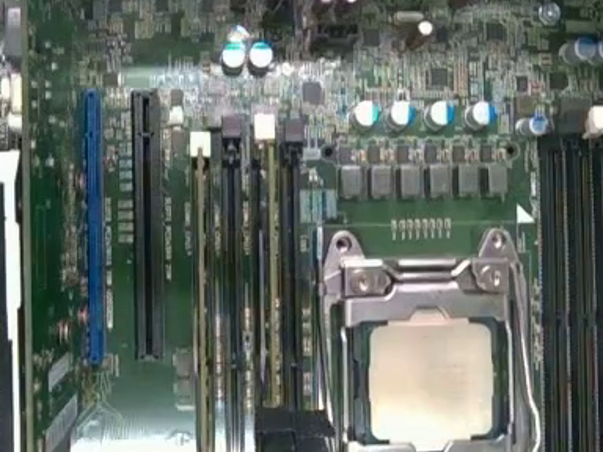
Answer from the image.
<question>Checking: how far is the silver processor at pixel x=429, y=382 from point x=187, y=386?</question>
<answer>roughly 0.083 metres</answer>
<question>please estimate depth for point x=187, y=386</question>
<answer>I'd estimate 0.215 metres.</answer>
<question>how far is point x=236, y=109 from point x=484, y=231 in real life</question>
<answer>Estimated: 0.099 metres.</answer>
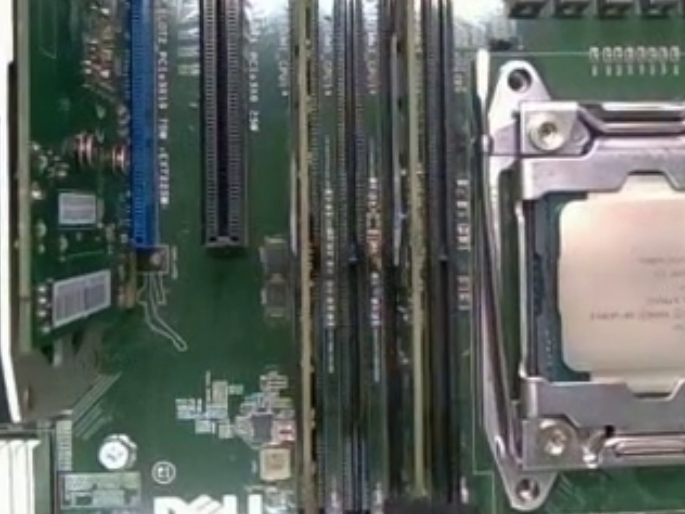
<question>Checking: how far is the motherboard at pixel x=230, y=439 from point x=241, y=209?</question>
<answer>roughly 0.052 metres</answer>
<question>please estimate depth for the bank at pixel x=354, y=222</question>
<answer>I'd estimate 0.195 metres.</answer>
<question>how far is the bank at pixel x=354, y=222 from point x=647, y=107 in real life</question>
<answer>Estimated: 0.072 metres.</answer>
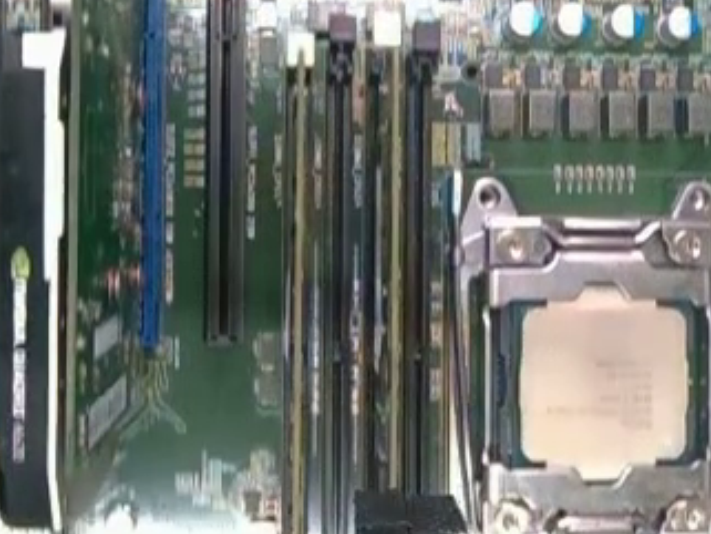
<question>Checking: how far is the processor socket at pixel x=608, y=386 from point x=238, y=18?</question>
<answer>roughly 0.131 metres</answer>
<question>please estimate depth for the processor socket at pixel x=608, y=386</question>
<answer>I'd estimate 0.225 metres.</answer>
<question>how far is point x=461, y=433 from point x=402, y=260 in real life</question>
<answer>Estimated: 0.047 metres.</answer>
